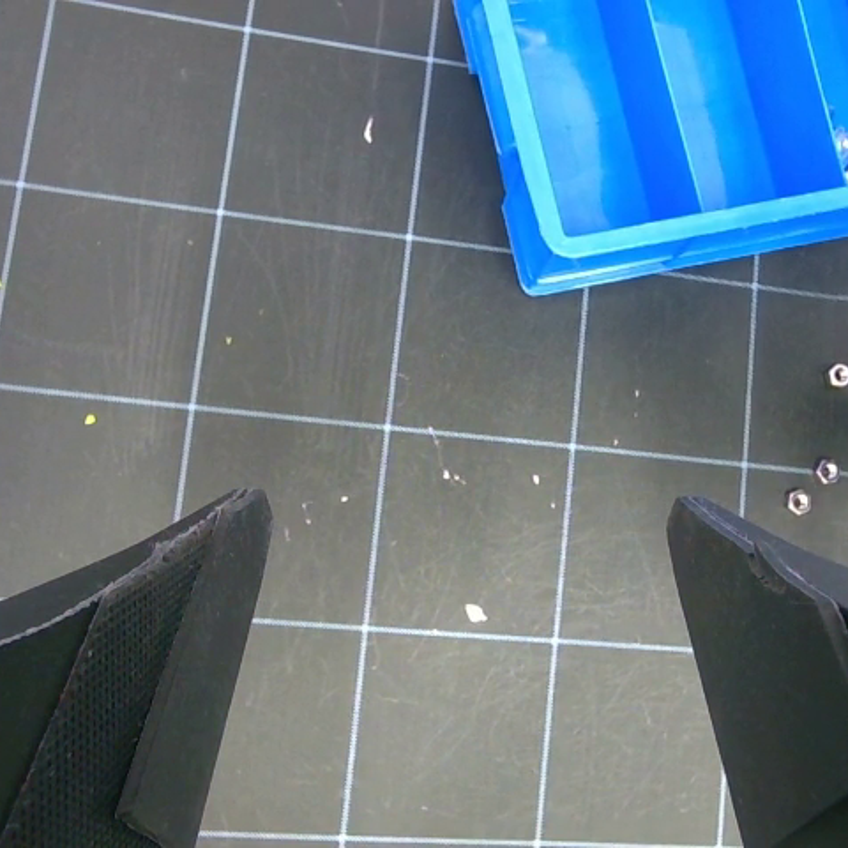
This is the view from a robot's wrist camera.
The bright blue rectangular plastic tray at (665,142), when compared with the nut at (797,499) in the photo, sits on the left.
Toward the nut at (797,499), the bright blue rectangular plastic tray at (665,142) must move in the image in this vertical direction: down.
